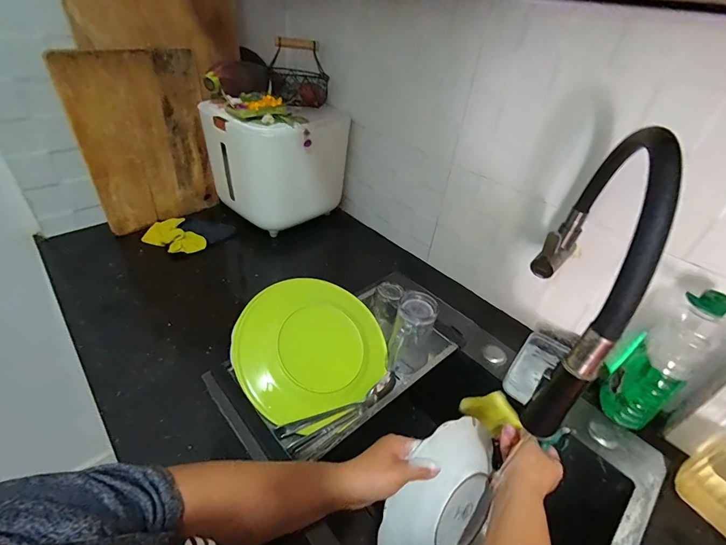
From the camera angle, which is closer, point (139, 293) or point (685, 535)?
point (685, 535)

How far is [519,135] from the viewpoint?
584 millimetres

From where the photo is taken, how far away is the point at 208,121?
76.4 cm

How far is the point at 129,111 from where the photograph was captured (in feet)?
2.23

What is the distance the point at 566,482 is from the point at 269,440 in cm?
43.5

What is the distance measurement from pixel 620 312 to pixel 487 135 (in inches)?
17.57

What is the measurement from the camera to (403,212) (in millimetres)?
797

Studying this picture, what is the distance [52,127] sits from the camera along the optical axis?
0.69m

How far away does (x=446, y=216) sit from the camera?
2.421 feet

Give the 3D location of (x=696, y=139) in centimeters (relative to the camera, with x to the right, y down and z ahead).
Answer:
(39.0, -15.5, 42.2)

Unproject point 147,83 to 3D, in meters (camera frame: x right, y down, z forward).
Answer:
(-0.435, -0.382, 0.727)

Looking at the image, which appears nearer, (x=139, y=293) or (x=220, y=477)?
(x=220, y=477)

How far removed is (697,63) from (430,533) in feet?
2.01

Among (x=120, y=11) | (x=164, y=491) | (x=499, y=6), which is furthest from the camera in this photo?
(x=120, y=11)

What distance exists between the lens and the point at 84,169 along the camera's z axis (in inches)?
29.15

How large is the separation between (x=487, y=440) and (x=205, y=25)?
0.95 m

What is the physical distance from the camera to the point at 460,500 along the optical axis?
43.7cm

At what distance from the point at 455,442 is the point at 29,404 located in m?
1.13

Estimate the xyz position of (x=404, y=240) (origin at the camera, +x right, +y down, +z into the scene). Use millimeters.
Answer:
(93, -71, 810)

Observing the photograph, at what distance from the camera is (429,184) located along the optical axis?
74.1 centimetres

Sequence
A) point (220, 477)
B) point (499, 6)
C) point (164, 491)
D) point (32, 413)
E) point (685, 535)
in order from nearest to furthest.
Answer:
point (164, 491) → point (220, 477) → point (685, 535) → point (499, 6) → point (32, 413)

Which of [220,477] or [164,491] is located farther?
[220,477]

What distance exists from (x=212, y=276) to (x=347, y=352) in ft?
1.25
